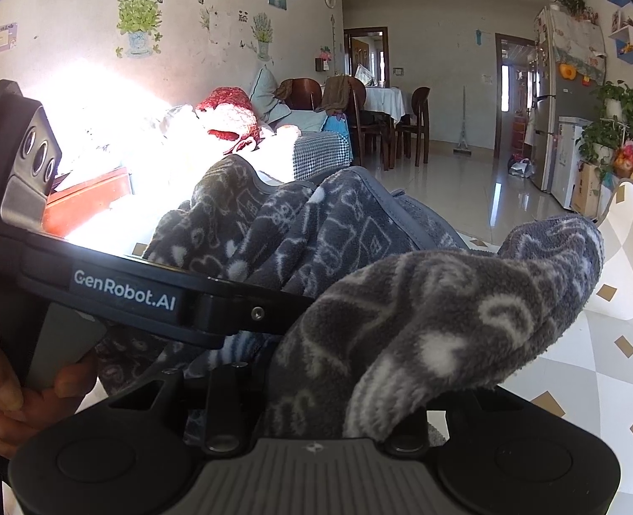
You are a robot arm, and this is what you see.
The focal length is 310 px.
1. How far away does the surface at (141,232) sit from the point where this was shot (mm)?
Roughly 710 millimetres.
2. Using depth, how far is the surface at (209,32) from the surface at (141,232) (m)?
Roughly 1.755 metres.
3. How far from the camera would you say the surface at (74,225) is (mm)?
Roughly 737 millimetres.
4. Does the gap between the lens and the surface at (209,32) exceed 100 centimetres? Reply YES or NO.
YES.
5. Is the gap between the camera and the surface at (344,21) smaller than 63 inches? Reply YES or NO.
NO.
